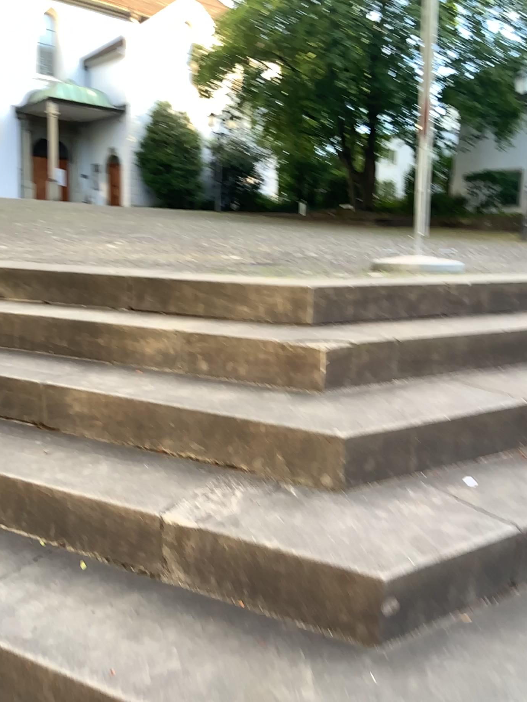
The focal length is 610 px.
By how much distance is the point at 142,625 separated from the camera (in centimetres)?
119

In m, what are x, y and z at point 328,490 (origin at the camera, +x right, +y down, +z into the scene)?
(0.16, 0.34, 1.51)

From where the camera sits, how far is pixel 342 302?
235 centimetres

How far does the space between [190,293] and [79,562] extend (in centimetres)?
123

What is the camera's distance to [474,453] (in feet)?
5.59

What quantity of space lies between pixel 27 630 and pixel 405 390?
1.16 m

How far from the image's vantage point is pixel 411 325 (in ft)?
7.71

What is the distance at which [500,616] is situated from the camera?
1270 mm

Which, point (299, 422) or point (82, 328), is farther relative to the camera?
point (82, 328)

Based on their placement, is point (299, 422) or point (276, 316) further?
point (276, 316)

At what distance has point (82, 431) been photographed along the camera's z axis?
1840 mm

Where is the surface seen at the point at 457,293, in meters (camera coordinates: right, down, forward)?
(0.85, -0.25, 2.68)

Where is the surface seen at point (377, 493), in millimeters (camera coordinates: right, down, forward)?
(263, 331, 1431)

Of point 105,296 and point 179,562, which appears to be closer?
point 179,562

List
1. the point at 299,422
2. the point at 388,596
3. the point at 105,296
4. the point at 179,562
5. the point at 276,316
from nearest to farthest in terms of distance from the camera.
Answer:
the point at 388,596
the point at 179,562
the point at 299,422
the point at 276,316
the point at 105,296

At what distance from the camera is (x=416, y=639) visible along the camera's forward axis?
118cm

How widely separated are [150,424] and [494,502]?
0.93 metres

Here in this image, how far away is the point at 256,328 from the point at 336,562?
105 cm

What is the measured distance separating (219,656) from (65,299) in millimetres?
1789

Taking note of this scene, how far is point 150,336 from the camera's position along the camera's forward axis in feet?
7.11

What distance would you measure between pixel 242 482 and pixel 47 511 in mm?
487

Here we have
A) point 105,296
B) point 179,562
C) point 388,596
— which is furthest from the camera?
point 105,296

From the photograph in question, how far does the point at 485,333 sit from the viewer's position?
249 cm
